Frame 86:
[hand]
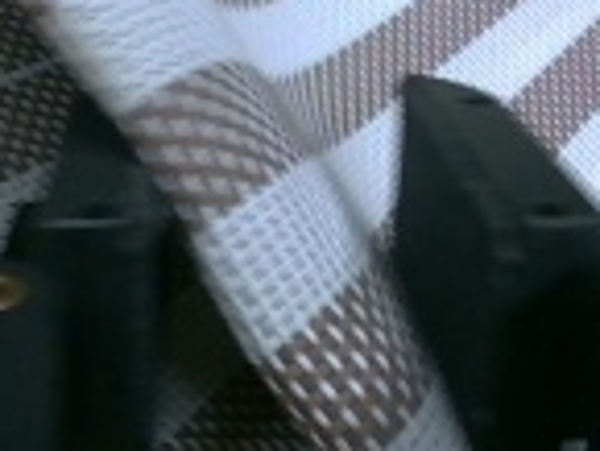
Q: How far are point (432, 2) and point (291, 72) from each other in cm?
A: About 4 cm.
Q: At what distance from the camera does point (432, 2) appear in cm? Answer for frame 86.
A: I'd say 15 cm.
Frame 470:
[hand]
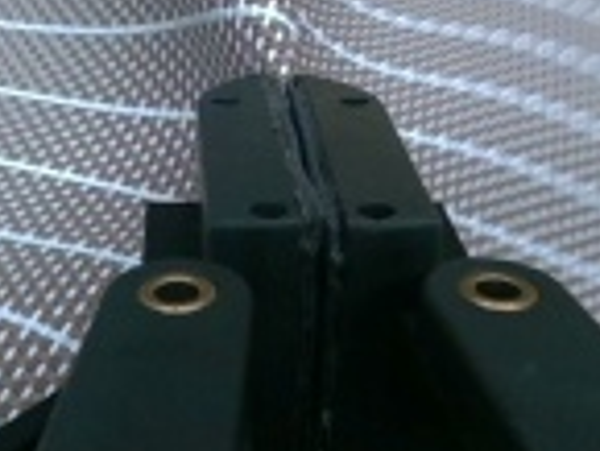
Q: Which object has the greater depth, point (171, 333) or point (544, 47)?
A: Point (544, 47) sits farther back.
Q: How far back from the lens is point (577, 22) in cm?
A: I'd estimate 18 cm.
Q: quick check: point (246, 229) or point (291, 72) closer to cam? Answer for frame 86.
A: It looks like point (246, 229) is nearer.
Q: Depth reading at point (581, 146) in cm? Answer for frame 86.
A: Around 15 cm.
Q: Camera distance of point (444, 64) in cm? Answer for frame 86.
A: Close to 15 cm.
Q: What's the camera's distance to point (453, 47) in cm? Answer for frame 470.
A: About 17 cm.
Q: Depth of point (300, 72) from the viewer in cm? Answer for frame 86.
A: Roughly 13 cm from the viewpoint.
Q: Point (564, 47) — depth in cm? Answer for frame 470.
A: I'd say 18 cm.
